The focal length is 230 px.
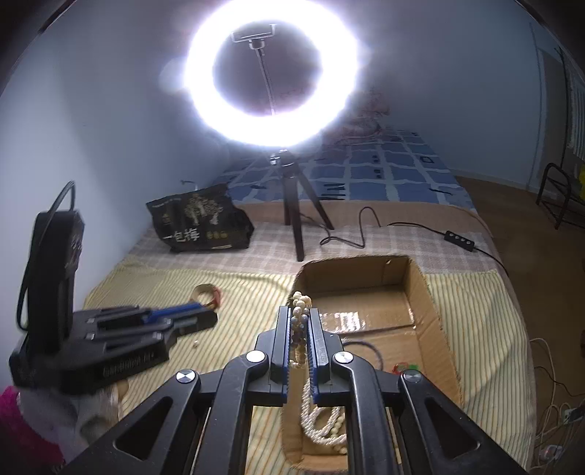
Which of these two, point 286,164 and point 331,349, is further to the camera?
point 286,164

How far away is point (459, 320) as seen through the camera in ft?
0.842

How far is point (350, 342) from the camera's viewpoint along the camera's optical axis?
27.7cm

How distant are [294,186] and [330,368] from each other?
353 mm

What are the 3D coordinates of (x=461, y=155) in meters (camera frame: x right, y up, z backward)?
(1.237, 0.731, -1.202)

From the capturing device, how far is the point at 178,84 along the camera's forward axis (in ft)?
2.040

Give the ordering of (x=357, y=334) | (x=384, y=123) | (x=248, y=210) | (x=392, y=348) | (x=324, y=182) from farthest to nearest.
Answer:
(x=384, y=123) → (x=324, y=182) → (x=248, y=210) → (x=357, y=334) → (x=392, y=348)

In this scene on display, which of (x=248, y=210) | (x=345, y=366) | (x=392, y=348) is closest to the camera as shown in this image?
(x=345, y=366)

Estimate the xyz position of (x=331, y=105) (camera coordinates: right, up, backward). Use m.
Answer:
(0.053, 0.216, -0.272)

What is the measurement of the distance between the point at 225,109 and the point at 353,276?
1.104 ft

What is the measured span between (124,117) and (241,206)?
1.702 feet

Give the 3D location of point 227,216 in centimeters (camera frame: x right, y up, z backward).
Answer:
(-13.4, 7.6, -43.3)

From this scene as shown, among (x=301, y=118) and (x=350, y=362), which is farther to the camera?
(x=301, y=118)

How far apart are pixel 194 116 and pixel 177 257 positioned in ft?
2.187

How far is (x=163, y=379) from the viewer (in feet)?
0.881

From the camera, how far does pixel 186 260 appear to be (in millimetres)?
485

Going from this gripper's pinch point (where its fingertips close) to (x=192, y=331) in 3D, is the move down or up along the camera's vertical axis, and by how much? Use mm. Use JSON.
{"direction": "down", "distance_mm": 25}

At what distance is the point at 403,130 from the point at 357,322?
4.739ft

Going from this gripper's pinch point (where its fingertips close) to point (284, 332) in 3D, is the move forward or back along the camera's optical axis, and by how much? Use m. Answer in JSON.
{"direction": "back", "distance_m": 0.030}

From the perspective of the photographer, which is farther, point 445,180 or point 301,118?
point 445,180

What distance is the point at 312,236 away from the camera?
47.5 centimetres

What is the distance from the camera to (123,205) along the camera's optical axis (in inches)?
21.28

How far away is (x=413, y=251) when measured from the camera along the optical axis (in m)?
0.385

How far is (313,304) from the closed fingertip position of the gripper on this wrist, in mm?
208

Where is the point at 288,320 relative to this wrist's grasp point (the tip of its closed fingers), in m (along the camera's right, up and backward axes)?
(-0.004, 0.003, 0.018)

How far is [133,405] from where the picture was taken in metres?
0.229

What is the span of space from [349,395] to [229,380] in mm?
41
